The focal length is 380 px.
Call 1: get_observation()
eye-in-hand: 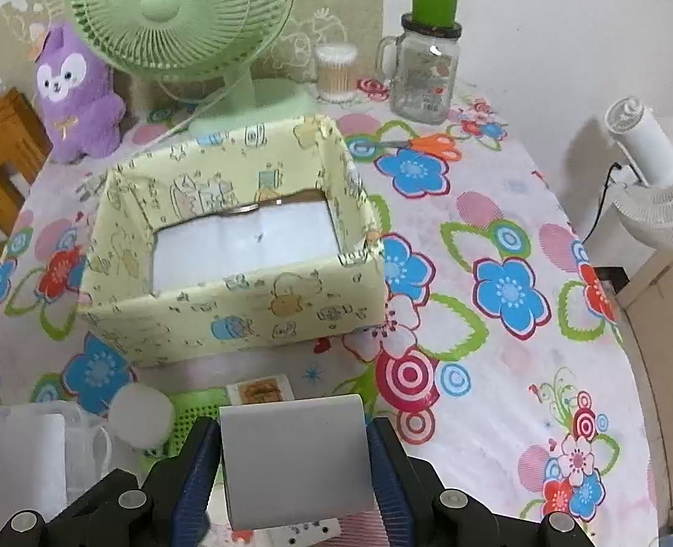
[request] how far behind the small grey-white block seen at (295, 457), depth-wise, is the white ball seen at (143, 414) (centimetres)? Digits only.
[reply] 12.9
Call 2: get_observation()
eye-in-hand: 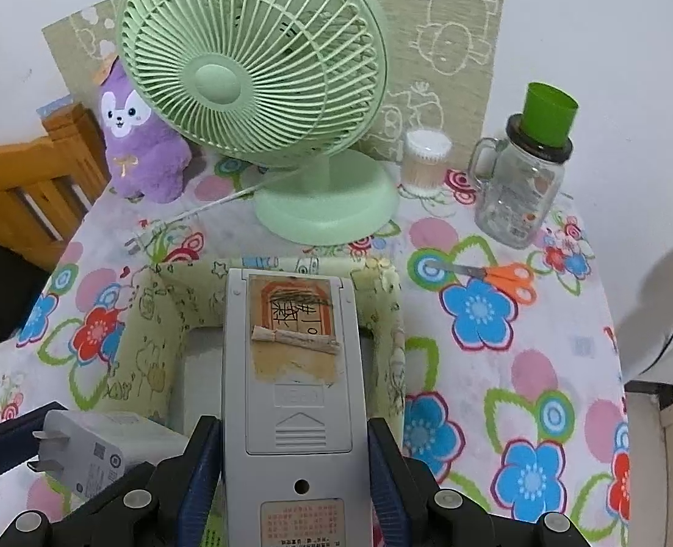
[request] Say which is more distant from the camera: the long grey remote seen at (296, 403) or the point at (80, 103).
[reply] point at (80, 103)
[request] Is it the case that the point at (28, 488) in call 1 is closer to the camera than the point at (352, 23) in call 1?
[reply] yes
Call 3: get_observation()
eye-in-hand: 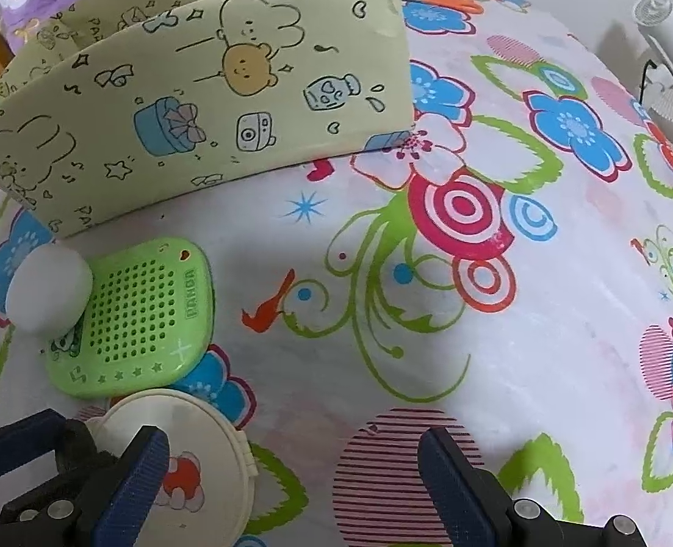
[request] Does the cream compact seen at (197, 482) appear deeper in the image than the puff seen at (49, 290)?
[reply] no
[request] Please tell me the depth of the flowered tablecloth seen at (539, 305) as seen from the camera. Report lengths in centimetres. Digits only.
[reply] 14.7
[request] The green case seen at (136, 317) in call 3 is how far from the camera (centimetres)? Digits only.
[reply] 14.4
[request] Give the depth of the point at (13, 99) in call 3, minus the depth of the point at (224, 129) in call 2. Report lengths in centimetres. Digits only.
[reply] -17.2
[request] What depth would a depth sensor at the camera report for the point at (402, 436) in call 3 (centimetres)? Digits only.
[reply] 12.6
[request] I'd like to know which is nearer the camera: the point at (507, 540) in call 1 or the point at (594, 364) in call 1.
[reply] point at (507, 540) in call 1
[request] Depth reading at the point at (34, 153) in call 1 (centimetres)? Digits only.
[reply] 45.5
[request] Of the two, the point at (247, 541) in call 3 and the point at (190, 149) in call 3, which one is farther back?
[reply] point at (190, 149) in call 3
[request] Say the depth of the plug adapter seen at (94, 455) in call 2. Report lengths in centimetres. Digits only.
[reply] 10.0
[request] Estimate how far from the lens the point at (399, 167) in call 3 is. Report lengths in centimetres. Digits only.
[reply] 18.5
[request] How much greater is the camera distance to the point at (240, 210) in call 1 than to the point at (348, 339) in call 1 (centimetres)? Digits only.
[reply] 6.4
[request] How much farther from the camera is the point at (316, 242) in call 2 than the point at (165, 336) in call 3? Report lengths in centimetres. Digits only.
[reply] 27.2
